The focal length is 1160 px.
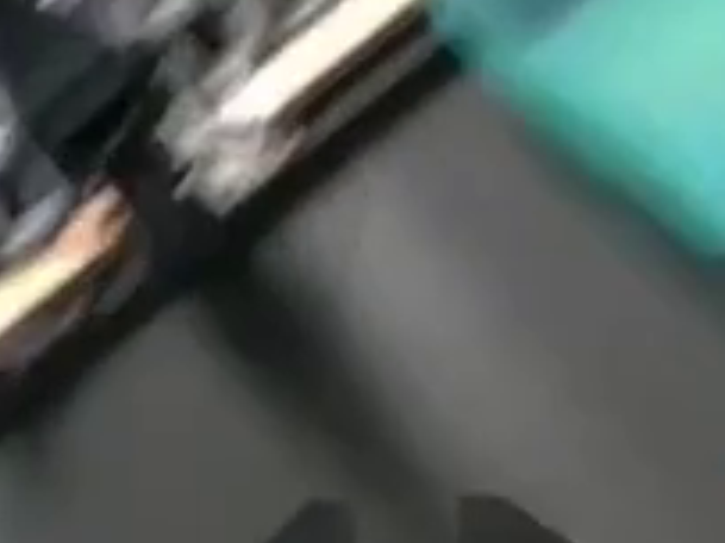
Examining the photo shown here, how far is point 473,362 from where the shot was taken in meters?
0.48

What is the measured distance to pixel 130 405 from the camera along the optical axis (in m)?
0.60

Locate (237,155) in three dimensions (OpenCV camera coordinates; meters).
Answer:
(-0.076, -0.068, 0.693)

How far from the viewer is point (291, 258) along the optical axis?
0.62 metres

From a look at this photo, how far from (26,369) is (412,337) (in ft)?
0.87

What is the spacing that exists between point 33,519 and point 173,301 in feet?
0.49

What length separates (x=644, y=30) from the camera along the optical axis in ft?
1.94

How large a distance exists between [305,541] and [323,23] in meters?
0.73

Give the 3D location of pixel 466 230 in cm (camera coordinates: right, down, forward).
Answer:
(4.7, -1.8, 55.5)

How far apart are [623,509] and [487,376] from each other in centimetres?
9.8

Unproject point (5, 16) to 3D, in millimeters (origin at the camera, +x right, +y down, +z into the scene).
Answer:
(-181, -128, 580)

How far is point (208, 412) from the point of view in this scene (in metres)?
0.56

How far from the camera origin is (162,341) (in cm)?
63.6

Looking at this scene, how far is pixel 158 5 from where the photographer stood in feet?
7.42

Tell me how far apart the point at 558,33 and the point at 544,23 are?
16 mm

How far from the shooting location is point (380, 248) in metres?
0.58

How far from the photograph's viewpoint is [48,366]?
66.8 cm

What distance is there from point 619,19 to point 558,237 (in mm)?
155
